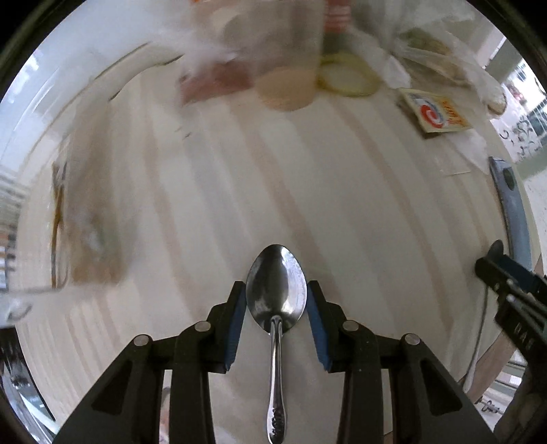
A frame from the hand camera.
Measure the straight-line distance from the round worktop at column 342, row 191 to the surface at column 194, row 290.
Approximately 119 mm.
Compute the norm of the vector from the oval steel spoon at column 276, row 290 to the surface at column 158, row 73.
About 266 mm, straight-line.
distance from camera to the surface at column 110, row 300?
Close to 128 mm.
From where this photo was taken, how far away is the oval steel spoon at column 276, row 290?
The depth is 119 mm.
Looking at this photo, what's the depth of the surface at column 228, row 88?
Around 145 mm.
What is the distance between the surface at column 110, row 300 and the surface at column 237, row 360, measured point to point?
I'd say 116 mm.
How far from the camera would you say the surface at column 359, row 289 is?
The depth is 124 mm.
